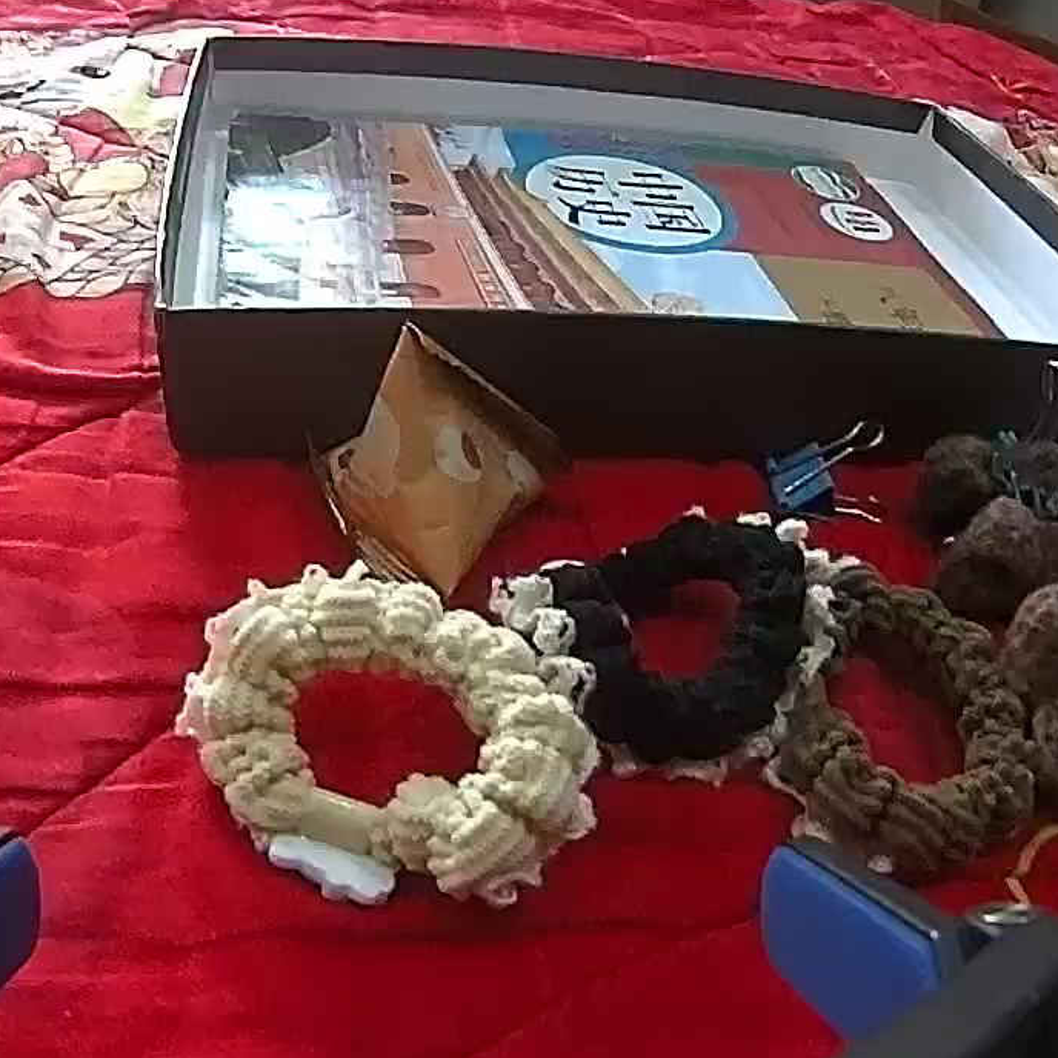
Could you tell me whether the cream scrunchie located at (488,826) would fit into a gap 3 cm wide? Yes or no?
no

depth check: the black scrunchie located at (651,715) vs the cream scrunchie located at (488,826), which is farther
The black scrunchie is more distant.

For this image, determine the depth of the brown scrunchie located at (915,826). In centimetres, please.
Close to 18.8 cm.

